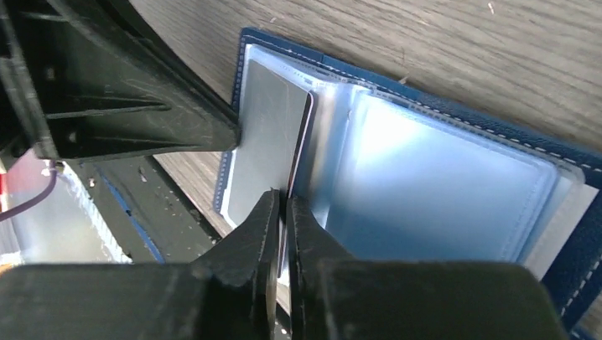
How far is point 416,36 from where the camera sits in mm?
121

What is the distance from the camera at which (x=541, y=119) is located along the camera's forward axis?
10.2cm

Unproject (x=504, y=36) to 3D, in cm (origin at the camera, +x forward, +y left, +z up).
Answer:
(10.5, -5.8, 3.9)

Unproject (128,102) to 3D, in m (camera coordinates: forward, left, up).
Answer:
(0.148, 0.072, 0.028)

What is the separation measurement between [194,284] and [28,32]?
0.445ft

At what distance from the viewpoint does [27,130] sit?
13.9 cm

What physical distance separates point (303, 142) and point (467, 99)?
58mm

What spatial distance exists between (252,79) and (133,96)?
0.05 meters

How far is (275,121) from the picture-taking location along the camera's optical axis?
0.495ft

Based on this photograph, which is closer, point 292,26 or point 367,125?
point 367,125

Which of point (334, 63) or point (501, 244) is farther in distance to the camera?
point (334, 63)

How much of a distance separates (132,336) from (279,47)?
0.472 feet

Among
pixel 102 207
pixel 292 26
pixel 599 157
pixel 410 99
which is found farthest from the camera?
pixel 102 207

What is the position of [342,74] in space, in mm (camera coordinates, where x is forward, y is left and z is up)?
(138, -16, 37)

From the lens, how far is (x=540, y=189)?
0.328 feet

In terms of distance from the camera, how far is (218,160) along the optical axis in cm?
20.5

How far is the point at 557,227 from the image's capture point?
0.327 ft

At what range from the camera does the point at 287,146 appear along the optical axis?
0.480ft

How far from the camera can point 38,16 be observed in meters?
0.12

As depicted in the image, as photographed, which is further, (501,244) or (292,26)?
(292,26)

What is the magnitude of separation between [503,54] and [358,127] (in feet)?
0.16

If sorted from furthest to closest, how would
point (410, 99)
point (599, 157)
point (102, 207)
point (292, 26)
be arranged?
point (102, 207) → point (292, 26) → point (410, 99) → point (599, 157)
